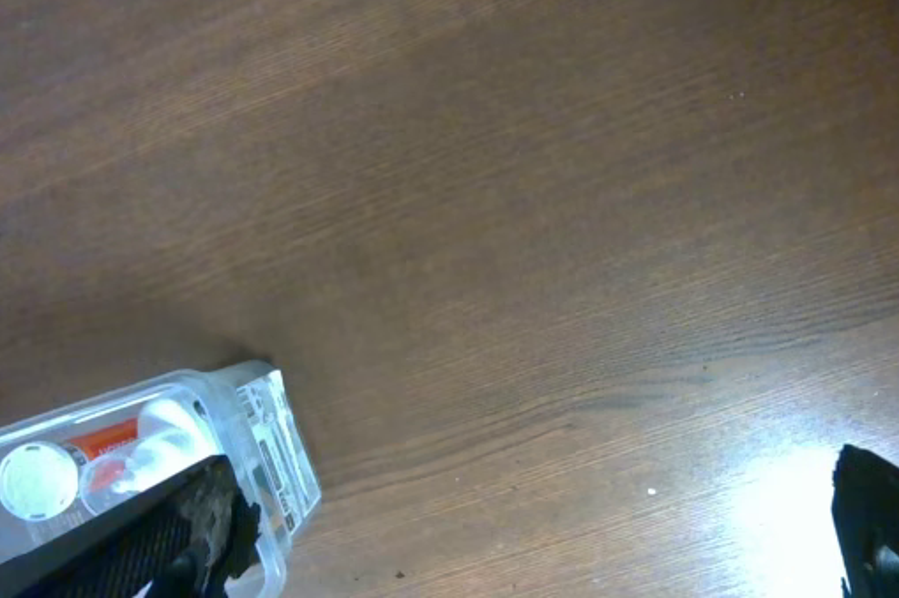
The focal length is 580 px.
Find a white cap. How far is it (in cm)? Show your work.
Location: (37, 473)
Endpoints: (37, 441), (37, 519)
Size in the image = 519 - 441 = 78 px
True size ≈ 3.5 cm
Depth = focal length * true size / size in the image = 580 * 3.5 / 78 = 26.0 cm
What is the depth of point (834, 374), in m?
0.380
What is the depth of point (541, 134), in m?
0.377
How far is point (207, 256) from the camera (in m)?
0.387
